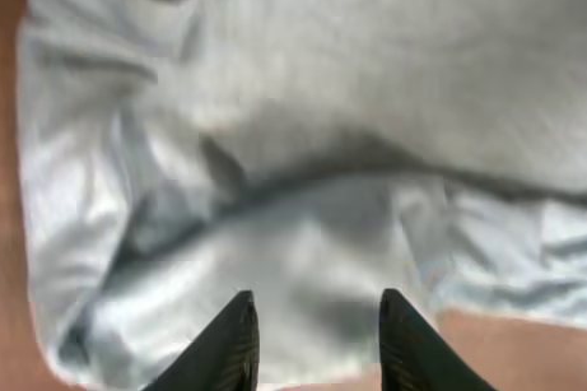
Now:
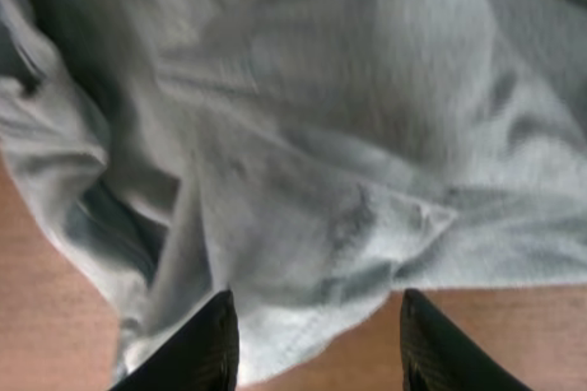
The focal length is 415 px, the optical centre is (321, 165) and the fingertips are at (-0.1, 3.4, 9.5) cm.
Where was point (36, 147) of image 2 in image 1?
[102, 46]
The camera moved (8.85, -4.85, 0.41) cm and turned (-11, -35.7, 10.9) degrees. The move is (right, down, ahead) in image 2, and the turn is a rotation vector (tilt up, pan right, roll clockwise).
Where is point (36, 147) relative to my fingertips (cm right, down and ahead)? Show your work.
Match in image 1: (102, 46)
Lens distortion: small
Without the rotation = (102, 46) rotated by (11, 35.7, -10.9) degrees = (349, -8)
Disparity in x = 349 − 36 = 313 px
Pixels from centre = 349 − 321 = 28 px
Depth = (focal length × move right − pixels from centre × move ahead) ÷ disparity = (415 × 8.85 − 28 × 0.41) ÷ 313 = (3672.75 − 11.48) ÷ 313 = 3661.27 ÷ 313 = 11.7 cm
Right of the camera ≈ -8.2 cm
Down from the camera ≈ -0.5 cm
Offset = (right, down, depth) − fingertips = (-8.2, -0.5, 11.7) − (-0.1, 3.4, 9.5) = (-8.1, -3.9, 2.2) cm
Between the fingers? no
